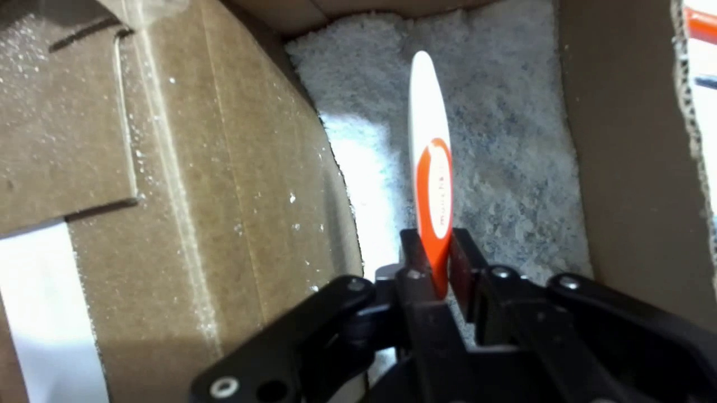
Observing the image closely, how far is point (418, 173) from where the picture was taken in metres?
0.152

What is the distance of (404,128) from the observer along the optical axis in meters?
0.296

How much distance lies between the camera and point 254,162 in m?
0.176

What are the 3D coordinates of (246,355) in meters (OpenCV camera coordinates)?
(-0.025, 0.034, 0.091)

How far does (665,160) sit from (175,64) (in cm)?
17.0

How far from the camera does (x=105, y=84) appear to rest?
5.08 inches

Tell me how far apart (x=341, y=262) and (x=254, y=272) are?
113 mm

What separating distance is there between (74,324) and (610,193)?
23.7 centimetres

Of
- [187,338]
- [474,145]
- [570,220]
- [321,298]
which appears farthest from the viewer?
[474,145]

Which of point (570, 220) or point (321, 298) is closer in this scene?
point (321, 298)

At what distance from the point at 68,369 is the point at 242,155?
100 mm

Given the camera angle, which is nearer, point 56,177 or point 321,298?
point 321,298

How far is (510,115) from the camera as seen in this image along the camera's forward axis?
0.272 meters

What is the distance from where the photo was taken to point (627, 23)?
0.149 meters

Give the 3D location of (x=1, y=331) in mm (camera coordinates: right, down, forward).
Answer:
(-135, 48, 155)

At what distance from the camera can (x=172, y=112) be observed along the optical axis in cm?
13.2

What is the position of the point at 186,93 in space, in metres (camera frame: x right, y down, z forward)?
(-0.059, -0.038, 0.140)

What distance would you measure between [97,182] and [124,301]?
0.135 ft

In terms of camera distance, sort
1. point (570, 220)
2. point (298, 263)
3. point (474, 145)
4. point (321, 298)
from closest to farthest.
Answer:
point (321, 298), point (298, 263), point (570, 220), point (474, 145)

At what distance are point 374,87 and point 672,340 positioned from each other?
8.26 inches

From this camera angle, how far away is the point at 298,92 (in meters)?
0.239

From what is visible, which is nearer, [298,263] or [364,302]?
[364,302]

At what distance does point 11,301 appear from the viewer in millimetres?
153
